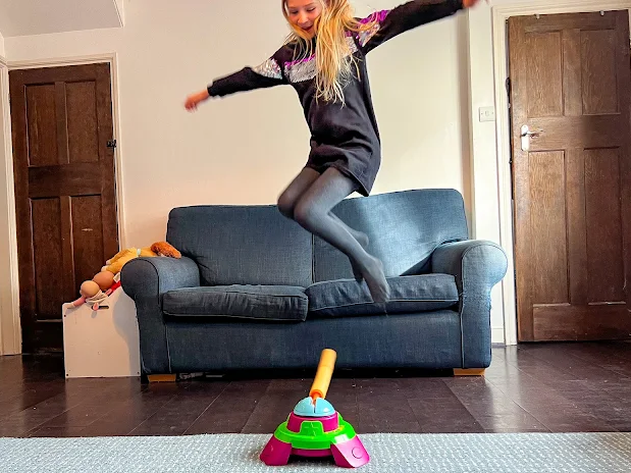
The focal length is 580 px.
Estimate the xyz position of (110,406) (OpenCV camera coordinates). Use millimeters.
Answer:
(-900, 745, 2552)

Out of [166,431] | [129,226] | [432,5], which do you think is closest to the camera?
[432,5]

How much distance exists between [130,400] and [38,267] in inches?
77.3

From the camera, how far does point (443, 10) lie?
5.57ft

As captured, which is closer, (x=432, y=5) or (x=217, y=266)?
(x=432, y=5)

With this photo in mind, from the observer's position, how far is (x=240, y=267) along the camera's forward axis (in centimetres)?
350

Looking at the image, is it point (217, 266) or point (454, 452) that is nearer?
point (454, 452)

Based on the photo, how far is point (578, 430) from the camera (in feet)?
6.43

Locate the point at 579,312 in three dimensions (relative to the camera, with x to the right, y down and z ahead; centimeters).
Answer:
(170, 49, 376)

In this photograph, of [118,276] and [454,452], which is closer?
[454,452]

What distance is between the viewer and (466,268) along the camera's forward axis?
2873 mm

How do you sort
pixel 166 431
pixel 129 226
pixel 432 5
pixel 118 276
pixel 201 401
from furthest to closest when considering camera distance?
1. pixel 129 226
2. pixel 118 276
3. pixel 201 401
4. pixel 166 431
5. pixel 432 5

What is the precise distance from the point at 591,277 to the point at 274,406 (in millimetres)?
2420

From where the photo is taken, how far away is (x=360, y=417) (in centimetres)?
222

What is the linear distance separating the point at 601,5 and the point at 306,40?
2.79 metres

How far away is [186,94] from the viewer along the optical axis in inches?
159

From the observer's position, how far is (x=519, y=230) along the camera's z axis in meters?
3.81

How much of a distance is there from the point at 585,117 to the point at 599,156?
27 cm

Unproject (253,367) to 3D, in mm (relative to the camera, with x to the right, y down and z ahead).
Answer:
(-318, 670, 2974)

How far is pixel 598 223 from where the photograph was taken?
12.5 ft

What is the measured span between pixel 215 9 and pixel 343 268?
202 cm

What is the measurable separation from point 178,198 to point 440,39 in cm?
207

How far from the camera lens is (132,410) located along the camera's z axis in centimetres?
246
